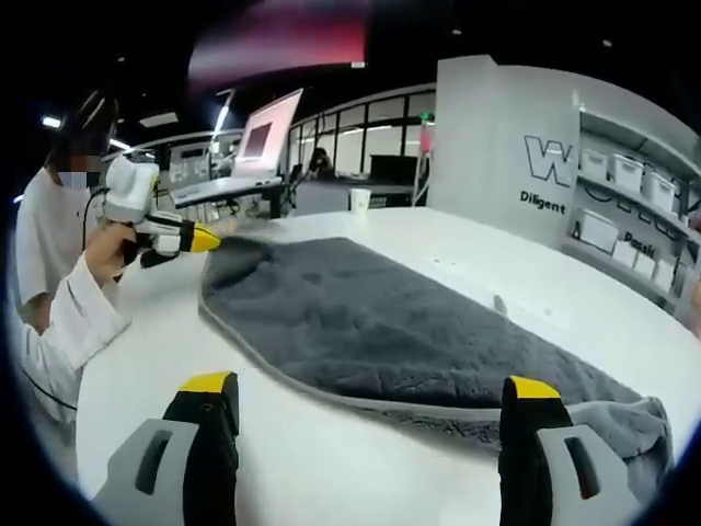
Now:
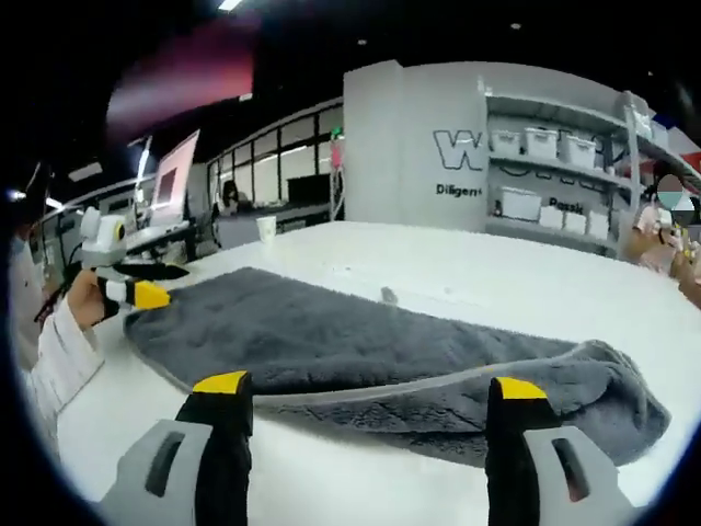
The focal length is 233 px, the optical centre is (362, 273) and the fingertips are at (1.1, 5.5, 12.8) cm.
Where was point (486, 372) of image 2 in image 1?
[584, 407]
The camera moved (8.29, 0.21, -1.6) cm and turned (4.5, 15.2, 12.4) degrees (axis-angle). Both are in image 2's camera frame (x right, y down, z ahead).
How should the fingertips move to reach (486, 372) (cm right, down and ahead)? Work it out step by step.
Same point in image 1: (584, 407)
Lens distortion: too large to triangulate
Estimated depth: about 14.1 cm
Right of the camera: about 9.0 cm
Down from the camera: about 7.2 cm
Offset = (right, down, depth) - fingertips = (9.0, 7.2, 14.1) - (1.1, 5.5, 12.8) = (7.9, 1.7, 1.3) cm
If I closed now, would that point be between the fingertips? no
